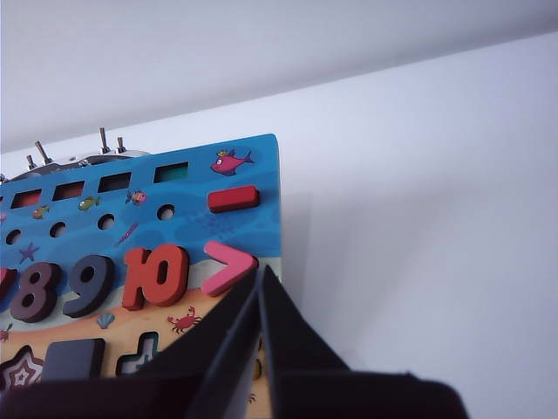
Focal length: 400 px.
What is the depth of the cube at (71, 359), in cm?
23.9
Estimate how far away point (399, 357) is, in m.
0.214
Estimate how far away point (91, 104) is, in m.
0.583
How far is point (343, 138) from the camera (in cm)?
40.2
